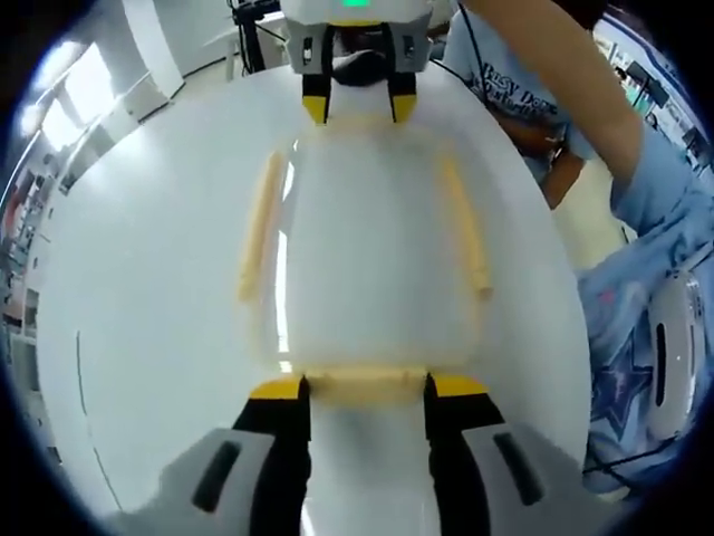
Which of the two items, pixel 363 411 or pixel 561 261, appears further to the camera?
pixel 561 261

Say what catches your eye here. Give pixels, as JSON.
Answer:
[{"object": "white table", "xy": [145, 313]}]

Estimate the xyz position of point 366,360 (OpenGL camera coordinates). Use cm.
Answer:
(0.2, -5.2, -12.4)

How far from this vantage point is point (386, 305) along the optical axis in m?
0.14

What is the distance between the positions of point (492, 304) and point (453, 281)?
0.102ft

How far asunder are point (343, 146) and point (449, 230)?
0.373 ft

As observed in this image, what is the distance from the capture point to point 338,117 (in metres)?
0.20

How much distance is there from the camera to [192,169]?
0.19 m

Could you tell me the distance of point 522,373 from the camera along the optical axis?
0.12 meters

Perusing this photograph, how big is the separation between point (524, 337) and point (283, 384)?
0.482 feet

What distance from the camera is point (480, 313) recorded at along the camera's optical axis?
0.434 feet

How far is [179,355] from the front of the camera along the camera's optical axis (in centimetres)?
12.1

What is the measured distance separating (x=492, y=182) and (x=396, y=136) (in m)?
0.09

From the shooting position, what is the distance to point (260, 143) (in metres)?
0.19

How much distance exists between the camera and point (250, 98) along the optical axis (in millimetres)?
235

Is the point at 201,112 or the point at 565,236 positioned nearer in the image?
the point at 201,112

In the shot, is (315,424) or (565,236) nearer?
(315,424)

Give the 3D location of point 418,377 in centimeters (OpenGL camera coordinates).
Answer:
(2.8, -5.7, -10.8)
